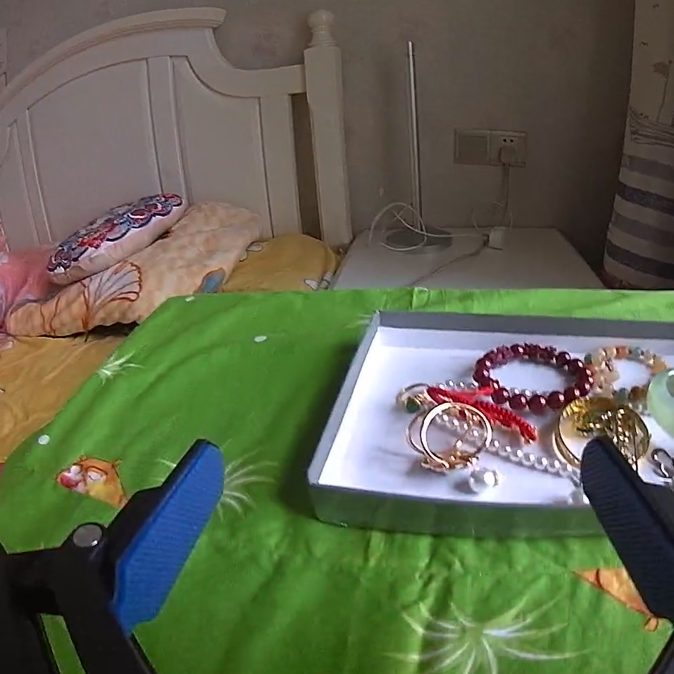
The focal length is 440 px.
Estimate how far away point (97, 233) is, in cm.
75.2
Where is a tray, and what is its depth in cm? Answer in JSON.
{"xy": [370, 425], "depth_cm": 26.1}
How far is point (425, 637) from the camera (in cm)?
14.6
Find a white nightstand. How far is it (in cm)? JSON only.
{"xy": [535, 257], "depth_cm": 88.5}
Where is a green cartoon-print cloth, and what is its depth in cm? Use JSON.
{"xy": [296, 629], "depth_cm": 14.9}
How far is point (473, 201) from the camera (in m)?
1.041
